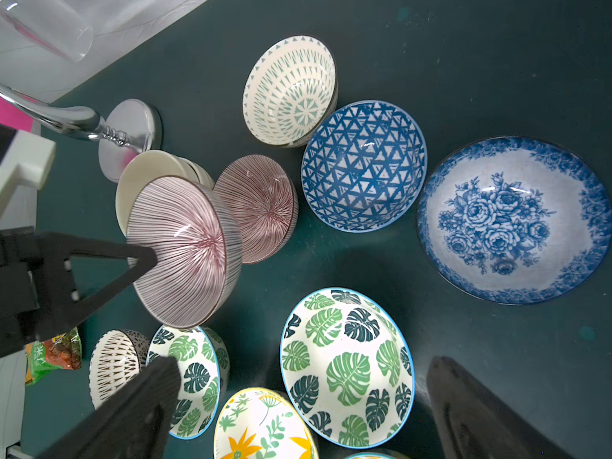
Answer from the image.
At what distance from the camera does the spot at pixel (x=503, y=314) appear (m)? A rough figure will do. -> 0.25 m
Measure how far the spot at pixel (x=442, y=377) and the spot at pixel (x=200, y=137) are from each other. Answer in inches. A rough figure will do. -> 17 in
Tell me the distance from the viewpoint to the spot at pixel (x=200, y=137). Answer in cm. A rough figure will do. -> 41 cm
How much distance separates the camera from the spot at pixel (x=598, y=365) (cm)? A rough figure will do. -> 22 cm
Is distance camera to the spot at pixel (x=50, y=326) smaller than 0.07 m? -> No
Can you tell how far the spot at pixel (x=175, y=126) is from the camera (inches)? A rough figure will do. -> 17 in
